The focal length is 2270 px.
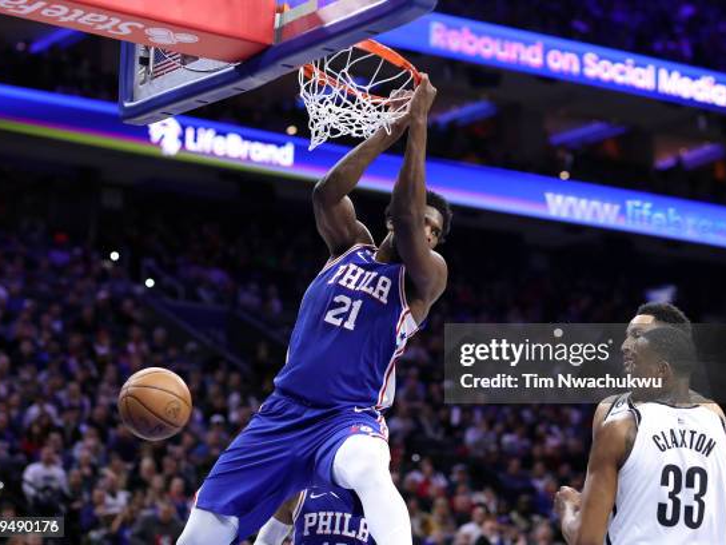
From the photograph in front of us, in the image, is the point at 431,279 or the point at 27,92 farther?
the point at 27,92

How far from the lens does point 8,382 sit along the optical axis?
23.1m

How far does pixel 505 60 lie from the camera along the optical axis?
1367 inches

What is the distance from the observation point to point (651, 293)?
4639cm

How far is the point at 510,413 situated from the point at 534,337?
17.9 m

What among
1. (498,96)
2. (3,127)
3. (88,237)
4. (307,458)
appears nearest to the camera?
(307,458)

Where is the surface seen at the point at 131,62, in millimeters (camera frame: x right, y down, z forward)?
(-1059, -961, 10361)

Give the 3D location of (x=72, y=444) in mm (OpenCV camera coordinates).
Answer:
(-2769, 1636, 21623)

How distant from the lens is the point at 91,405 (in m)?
23.4

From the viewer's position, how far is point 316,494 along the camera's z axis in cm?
996

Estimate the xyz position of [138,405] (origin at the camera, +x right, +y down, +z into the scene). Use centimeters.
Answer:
(-106, 63, 1072)

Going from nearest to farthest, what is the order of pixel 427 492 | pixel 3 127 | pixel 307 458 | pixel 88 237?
pixel 307 458, pixel 427 492, pixel 3 127, pixel 88 237

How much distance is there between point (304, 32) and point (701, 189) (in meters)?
34.9

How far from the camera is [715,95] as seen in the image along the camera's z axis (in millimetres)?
37935

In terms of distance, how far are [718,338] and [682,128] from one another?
115ft

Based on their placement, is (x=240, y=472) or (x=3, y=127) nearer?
(x=240, y=472)

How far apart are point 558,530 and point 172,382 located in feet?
46.0

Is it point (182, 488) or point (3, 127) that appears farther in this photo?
point (3, 127)

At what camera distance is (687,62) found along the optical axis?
40.0m

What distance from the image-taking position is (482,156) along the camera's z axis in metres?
37.0

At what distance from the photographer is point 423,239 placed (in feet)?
30.2

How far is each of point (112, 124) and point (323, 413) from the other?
21.2 meters

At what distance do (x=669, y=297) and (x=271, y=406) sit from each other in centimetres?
3852
